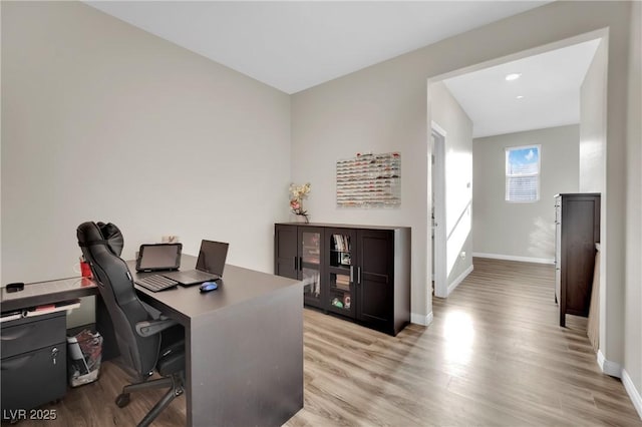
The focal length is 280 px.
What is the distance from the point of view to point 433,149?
156 inches

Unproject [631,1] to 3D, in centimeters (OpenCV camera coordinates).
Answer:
(211, -144, 188)

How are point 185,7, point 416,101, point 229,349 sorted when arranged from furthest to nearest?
point 416,101, point 185,7, point 229,349

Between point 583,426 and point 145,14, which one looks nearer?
point 583,426

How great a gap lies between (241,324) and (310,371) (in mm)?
1006

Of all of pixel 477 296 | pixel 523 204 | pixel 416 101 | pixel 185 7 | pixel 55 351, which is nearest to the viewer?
pixel 55 351

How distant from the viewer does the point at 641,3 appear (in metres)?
1.71

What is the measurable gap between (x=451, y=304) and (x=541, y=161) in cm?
469

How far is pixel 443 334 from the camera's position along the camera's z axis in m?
2.70

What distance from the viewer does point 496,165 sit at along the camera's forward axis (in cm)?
660

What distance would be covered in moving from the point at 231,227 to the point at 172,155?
0.99 m

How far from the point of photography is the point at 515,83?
145 inches

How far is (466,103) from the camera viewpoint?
14.7 ft

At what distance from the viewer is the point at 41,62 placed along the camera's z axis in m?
2.00

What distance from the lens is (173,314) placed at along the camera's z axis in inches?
50.4

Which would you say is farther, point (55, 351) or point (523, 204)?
point (523, 204)

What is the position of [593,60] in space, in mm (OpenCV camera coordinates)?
(2991, -1680, 3041)

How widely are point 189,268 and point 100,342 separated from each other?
81 centimetres

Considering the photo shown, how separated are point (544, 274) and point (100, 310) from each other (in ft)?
21.3

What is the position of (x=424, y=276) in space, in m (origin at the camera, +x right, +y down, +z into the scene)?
(1.08, 0.65, 2.88)

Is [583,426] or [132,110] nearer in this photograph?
[583,426]

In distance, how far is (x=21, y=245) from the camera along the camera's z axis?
1915 millimetres

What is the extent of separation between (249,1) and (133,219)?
2.05 metres
